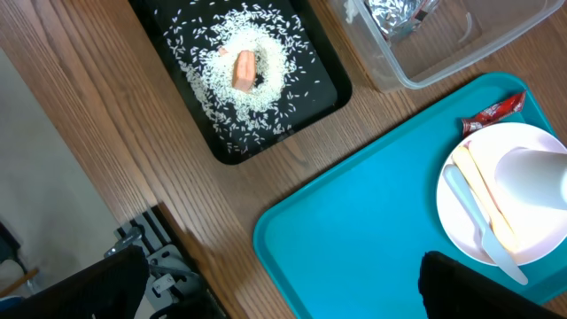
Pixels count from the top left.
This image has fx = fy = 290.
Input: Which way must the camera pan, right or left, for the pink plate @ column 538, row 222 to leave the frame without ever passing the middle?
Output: Left.
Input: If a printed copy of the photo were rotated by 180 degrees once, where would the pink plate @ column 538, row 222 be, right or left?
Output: Left.
